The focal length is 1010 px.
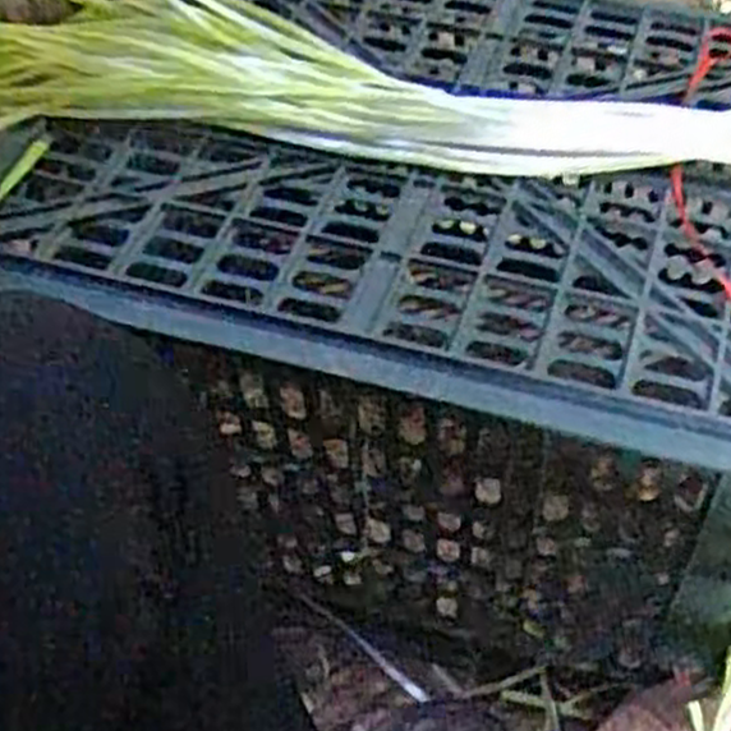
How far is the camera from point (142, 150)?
0.605 meters

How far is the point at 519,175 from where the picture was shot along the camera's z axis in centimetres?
57.4

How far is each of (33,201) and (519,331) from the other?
0.276 meters

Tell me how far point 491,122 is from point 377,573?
294 mm

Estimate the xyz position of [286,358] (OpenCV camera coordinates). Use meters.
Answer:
(-0.037, -0.004, 0.508)

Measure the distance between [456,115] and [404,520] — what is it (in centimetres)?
23.9

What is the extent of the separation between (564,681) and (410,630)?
110 millimetres

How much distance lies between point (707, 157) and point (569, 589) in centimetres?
27.1

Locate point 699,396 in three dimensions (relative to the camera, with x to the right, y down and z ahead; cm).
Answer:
(16.1, 1.5, 47.1)

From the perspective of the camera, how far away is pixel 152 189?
1.920ft

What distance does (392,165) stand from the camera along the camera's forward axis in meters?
0.578

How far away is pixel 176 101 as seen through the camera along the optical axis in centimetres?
61.1

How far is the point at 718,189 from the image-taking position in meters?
0.554

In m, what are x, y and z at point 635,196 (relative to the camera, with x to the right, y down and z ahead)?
(0.153, -0.095, 0.553)

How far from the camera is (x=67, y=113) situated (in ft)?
2.031

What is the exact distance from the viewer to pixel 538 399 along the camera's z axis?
1.558ft

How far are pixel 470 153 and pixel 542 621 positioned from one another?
0.300m

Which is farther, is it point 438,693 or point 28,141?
point 438,693

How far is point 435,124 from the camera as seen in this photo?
1.902ft

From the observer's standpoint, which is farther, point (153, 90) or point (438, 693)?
point (438, 693)
